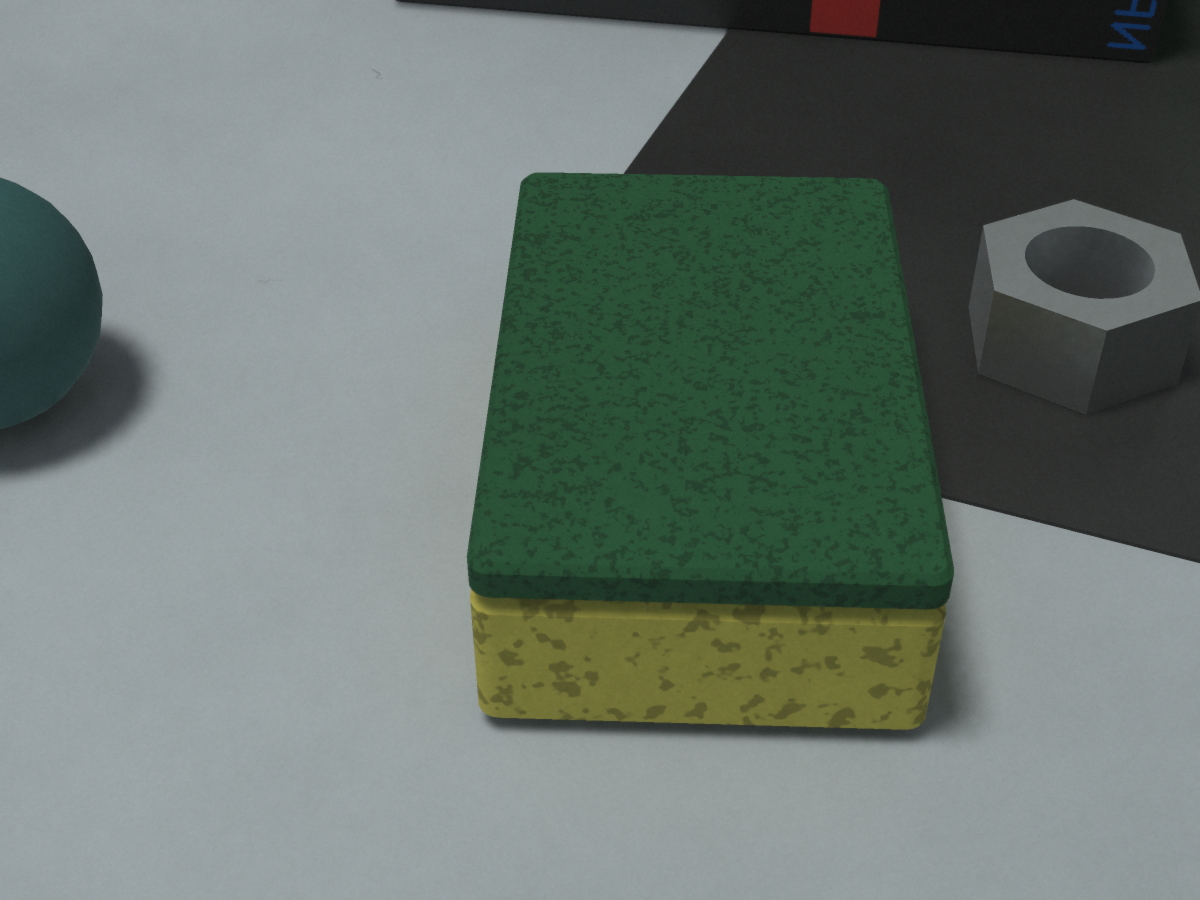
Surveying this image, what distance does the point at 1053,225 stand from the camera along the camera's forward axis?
0.881ft

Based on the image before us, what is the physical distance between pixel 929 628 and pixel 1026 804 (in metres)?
0.027

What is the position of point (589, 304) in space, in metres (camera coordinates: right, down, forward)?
(-0.002, -0.021, 0.232)

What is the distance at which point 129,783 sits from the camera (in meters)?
0.206

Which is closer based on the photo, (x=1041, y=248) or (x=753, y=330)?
(x=753, y=330)

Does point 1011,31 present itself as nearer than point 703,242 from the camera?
No

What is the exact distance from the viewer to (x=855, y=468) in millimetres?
205

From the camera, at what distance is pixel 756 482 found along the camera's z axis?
20.3 cm

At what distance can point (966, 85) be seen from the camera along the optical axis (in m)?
0.339

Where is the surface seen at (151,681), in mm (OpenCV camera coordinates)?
(-60, 31, 218)

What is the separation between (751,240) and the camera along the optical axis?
0.244 metres

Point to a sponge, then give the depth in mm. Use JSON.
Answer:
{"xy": [707, 460], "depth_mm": 206}

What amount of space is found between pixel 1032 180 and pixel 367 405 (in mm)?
137

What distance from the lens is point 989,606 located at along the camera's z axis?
22.8cm

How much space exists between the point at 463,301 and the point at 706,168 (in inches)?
2.42

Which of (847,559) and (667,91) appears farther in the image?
(667,91)

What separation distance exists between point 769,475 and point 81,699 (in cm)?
9.6

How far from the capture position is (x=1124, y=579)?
232 millimetres
